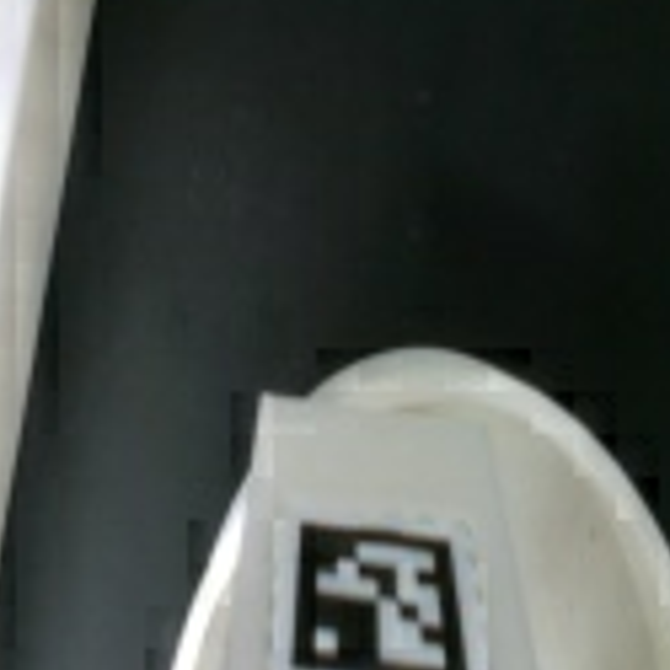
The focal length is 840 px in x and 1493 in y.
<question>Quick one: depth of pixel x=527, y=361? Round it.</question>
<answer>0.18m</answer>
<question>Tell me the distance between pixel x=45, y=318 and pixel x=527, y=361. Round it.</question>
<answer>0.10m</answer>
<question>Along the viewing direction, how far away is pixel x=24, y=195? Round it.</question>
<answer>0.16m</answer>
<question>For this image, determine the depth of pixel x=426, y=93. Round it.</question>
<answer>0.17m</answer>
